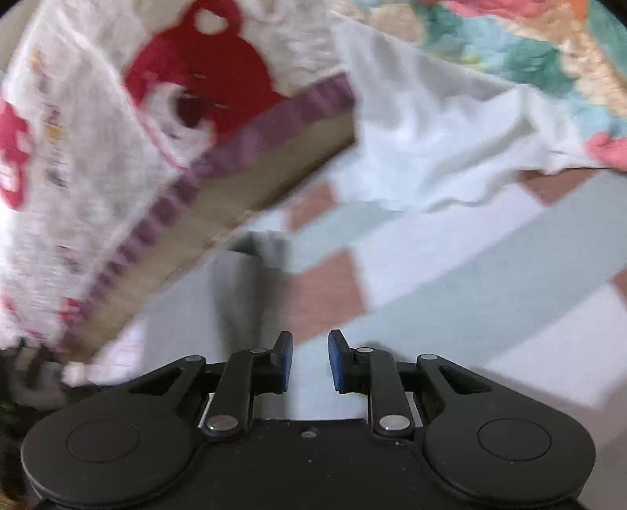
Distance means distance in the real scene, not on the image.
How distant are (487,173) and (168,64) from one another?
1.091 feet

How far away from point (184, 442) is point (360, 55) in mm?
322

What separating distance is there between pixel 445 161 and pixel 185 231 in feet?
1.248

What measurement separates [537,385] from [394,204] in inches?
6.78

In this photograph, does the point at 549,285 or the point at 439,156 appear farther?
the point at 439,156

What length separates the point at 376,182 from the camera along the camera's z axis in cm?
25.1

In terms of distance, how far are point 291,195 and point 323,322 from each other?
0.681 feet

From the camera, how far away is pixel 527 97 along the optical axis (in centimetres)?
15.0

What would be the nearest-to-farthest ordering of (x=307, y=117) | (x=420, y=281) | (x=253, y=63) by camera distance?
1. (x=420, y=281)
2. (x=253, y=63)
3. (x=307, y=117)

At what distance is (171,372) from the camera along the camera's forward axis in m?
0.078

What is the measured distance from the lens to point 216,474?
4.3cm

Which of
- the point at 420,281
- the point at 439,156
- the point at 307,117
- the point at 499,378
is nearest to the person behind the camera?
the point at 499,378

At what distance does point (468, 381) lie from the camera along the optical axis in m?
0.073

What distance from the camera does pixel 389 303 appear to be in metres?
0.179

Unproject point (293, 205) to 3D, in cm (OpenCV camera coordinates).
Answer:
(-1.7, -7.9, 34.3)

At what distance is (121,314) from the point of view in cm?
56.9

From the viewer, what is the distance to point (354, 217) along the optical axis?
253 mm

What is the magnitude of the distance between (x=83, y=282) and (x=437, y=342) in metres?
0.648

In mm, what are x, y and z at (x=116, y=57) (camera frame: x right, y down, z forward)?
(-227, -255, 218)

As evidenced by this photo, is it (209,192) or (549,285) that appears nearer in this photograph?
(549,285)

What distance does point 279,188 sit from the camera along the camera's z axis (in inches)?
15.59

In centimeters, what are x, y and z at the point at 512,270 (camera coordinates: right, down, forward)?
(11.4, -0.1, 13.4)
